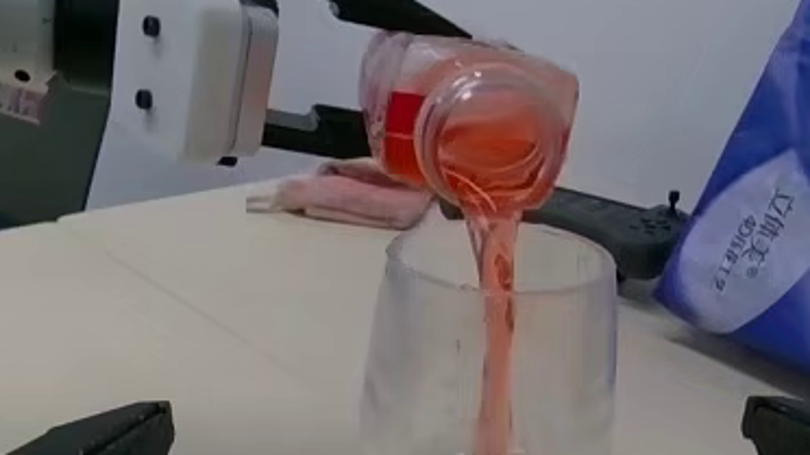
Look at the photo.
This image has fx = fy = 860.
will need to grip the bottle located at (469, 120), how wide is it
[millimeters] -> My estimate is 60 millimeters.
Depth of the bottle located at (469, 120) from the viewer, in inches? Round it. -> Approximately 9 inches.
